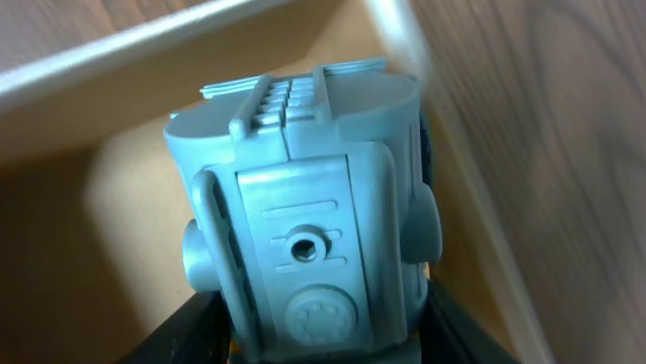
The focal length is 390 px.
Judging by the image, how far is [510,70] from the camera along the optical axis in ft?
0.783

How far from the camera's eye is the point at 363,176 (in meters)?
0.064

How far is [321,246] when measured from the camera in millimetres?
67

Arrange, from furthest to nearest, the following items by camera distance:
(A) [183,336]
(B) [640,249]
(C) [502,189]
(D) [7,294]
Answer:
(B) [640,249], (C) [502,189], (D) [7,294], (A) [183,336]

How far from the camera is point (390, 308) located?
2.80 inches

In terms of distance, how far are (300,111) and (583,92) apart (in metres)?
0.259

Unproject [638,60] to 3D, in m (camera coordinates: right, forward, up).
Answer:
(0.218, 0.262, 0.084)

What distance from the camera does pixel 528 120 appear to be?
243 mm

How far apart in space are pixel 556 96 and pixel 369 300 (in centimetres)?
23.8

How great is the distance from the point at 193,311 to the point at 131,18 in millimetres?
171

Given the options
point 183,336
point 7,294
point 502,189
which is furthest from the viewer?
point 502,189

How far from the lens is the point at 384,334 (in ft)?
0.243

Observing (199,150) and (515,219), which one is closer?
(199,150)

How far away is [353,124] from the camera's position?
0.206ft

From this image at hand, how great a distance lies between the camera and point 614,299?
26.1cm

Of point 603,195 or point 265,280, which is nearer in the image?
point 265,280

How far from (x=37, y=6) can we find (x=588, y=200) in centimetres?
33.4

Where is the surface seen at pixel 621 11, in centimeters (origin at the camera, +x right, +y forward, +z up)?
(20.4, 25.8, 11.7)

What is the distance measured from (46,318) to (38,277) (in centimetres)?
1.9

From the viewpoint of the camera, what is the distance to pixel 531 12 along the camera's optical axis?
241mm

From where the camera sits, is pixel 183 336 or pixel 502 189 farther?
pixel 502 189

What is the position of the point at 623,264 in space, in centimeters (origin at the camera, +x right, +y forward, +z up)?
(20.4, 26.2, -5.6)
